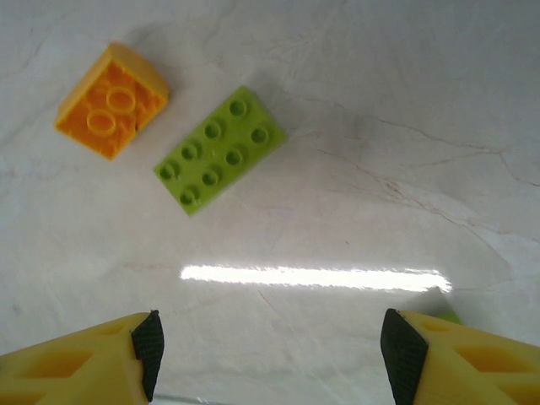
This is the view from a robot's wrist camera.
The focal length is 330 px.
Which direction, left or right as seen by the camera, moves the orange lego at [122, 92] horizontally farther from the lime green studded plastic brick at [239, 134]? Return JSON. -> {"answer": "left"}
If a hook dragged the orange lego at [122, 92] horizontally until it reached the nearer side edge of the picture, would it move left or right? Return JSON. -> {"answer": "left"}
